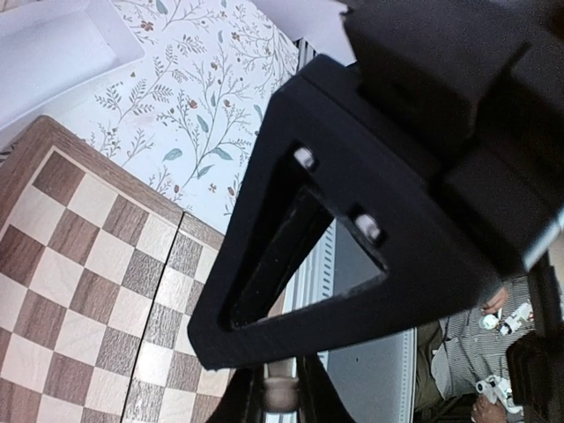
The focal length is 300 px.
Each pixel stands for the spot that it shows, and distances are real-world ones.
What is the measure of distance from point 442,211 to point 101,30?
33.1 centimetres

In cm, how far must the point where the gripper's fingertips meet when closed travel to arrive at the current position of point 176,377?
15.2

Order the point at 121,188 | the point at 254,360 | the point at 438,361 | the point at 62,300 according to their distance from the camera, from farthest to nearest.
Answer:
the point at 438,361
the point at 121,188
the point at 62,300
the point at 254,360

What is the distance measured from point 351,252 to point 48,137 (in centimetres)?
46.0

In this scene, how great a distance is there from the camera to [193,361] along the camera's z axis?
0.697 feet

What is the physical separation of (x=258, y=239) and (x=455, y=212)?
0.155 feet

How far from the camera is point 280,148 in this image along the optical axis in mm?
68

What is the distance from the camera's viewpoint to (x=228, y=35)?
1.305 ft

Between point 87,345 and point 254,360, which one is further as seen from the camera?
point 87,345

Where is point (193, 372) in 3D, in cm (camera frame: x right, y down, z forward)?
(-6.9, 13.2, 20.9)

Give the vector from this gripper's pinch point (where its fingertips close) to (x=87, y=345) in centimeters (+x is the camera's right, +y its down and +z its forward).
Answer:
(-12.7, 3.9, 6.2)

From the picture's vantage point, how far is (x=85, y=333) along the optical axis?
158 mm

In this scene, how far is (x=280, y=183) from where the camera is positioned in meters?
0.072

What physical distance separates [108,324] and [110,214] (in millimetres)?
79

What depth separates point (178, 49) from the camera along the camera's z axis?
0.316 m

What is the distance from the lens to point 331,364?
0.386m

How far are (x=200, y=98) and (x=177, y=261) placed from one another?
19.6 cm

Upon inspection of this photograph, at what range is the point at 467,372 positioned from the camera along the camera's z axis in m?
0.739

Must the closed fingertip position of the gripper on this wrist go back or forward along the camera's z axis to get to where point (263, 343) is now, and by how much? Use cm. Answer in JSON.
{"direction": "back", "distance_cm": 2.8}

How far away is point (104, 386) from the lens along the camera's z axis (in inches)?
6.07

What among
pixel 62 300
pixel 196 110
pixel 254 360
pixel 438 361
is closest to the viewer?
pixel 254 360

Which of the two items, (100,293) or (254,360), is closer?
(254,360)

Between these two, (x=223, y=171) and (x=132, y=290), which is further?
(x=223, y=171)

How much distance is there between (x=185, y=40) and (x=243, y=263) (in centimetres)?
35.5

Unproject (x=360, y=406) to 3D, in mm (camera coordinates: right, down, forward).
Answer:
(138, 337, 419)

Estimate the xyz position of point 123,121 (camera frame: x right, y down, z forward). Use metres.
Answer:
(-0.144, -0.080, 0.245)

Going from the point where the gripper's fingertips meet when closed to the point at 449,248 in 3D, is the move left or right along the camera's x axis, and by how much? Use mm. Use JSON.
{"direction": "right", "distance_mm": 26}
